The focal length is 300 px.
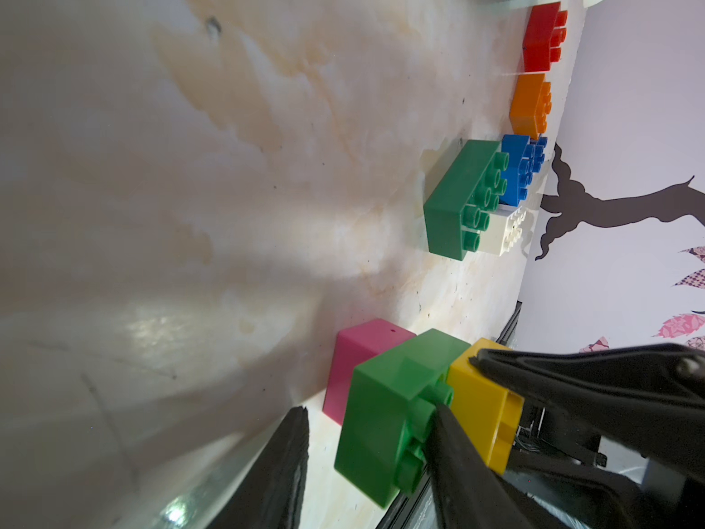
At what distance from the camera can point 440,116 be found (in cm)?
13.6

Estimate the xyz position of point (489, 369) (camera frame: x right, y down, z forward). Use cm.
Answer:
(4.6, 3.3, 10.1)

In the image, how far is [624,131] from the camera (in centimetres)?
54.3

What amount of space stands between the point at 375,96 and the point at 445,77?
5.7cm

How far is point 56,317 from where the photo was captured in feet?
0.157

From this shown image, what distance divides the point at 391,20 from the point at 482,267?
0.235 m

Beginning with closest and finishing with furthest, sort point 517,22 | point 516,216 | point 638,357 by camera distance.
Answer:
point 638,357 < point 517,22 < point 516,216

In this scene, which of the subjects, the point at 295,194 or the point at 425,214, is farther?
the point at 425,214

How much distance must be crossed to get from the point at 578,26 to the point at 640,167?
27.0 cm

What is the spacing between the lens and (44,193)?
1.69 inches

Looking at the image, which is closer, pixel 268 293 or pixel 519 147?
pixel 268 293

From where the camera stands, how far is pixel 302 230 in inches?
3.31

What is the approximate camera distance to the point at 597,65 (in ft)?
1.794

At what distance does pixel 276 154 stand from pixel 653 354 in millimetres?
143

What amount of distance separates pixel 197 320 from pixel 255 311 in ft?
0.048

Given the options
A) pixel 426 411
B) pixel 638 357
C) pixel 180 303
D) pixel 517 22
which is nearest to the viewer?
pixel 180 303

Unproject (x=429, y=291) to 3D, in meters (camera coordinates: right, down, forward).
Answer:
(0.047, 0.015, 0.183)

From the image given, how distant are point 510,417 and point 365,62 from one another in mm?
117

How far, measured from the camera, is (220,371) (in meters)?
0.074

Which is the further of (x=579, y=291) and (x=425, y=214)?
(x=579, y=291)

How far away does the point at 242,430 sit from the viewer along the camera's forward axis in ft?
0.279

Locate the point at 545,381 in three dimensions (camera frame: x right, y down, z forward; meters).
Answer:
(0.061, 0.035, 0.096)

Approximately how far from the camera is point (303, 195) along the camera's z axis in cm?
8.1
